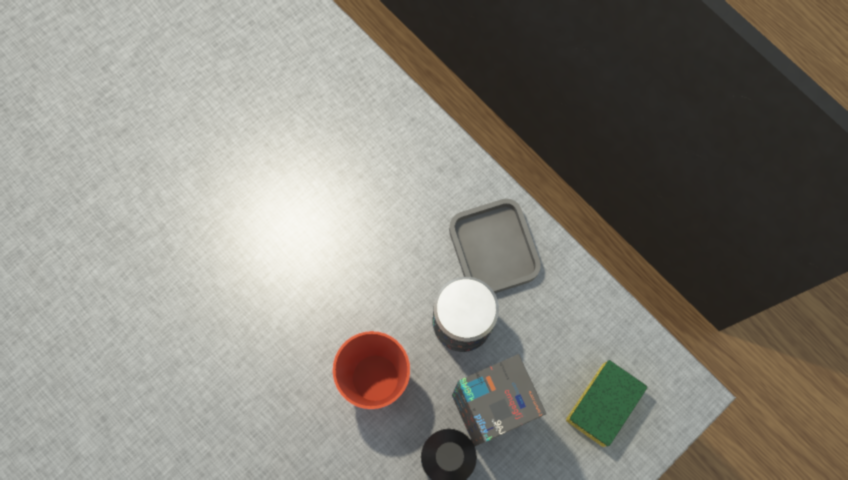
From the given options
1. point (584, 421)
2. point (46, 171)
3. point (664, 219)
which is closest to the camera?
point (584, 421)

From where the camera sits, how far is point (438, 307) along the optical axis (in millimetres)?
1119

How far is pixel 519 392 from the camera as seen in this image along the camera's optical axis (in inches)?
39.54

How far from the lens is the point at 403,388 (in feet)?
3.614

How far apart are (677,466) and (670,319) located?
28.3 cm

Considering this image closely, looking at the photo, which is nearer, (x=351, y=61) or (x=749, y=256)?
(x=351, y=61)

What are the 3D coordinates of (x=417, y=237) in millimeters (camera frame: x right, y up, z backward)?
(-8, 3, -1250)

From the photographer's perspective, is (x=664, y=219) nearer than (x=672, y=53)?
No

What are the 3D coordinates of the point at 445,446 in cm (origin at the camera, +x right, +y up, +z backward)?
(2.3, -22.2, -106.9)

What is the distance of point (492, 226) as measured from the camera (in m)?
1.251

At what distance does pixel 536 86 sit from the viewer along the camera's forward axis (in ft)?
5.793

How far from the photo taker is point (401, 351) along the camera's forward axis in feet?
3.665

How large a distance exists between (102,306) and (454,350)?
1.439ft

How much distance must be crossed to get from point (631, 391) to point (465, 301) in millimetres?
232

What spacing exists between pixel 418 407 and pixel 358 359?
0.093m

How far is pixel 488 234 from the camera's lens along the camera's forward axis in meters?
1.248

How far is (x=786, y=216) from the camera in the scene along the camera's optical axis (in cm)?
138.8

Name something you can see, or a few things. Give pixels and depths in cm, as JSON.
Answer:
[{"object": "box", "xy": [497, 400], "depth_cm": 100.2}, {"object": "cup", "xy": [371, 370], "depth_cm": 120.8}]
